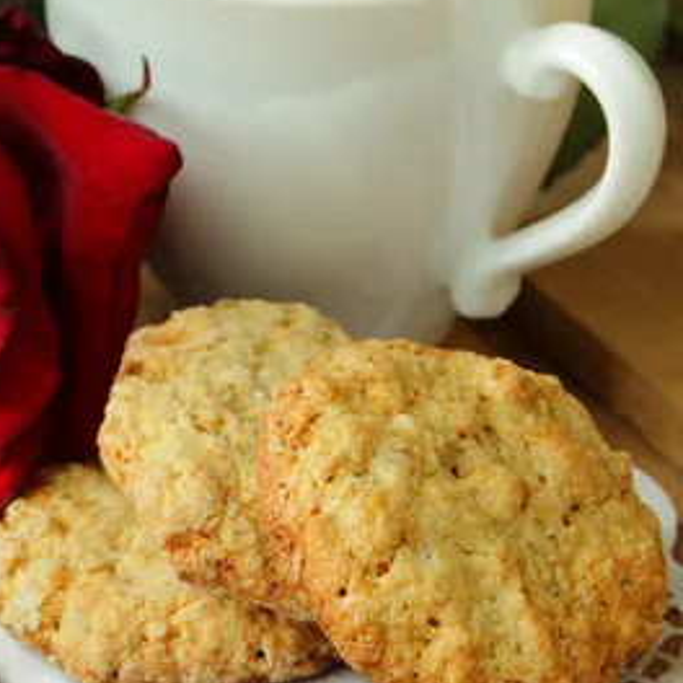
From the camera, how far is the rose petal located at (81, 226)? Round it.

48 cm

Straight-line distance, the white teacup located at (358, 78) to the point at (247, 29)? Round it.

2 cm

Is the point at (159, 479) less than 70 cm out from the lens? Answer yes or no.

yes

